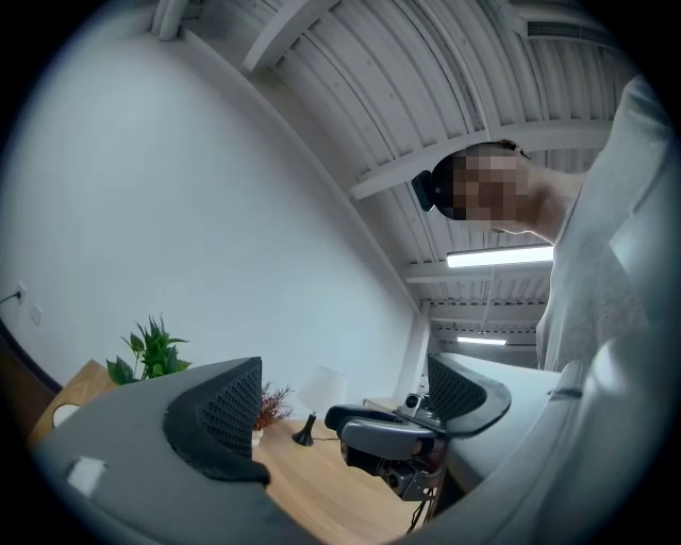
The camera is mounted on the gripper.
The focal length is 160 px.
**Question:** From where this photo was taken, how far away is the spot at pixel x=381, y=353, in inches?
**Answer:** about 81.3 inches

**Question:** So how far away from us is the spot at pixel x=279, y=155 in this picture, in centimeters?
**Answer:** about 113.4 centimeters

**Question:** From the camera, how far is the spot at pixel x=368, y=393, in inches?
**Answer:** about 71.1 inches

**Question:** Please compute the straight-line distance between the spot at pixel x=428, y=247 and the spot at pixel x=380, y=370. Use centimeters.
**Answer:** about 187.6 centimeters

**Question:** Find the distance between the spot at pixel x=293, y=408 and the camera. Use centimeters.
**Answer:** about 106.0 centimeters

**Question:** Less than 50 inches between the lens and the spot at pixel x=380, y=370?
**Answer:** no

